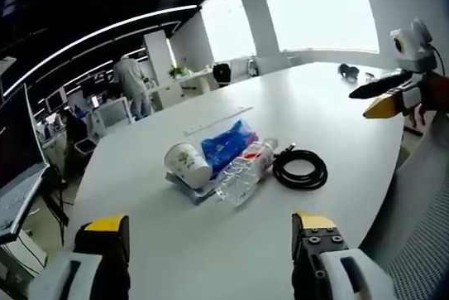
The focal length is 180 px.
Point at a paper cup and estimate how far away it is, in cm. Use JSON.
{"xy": [187, 163], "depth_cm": 32.1}
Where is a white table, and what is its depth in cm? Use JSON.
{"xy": [172, 270], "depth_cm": 19.4}
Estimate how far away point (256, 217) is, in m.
0.244
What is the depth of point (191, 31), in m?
4.621
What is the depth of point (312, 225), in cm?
8.3
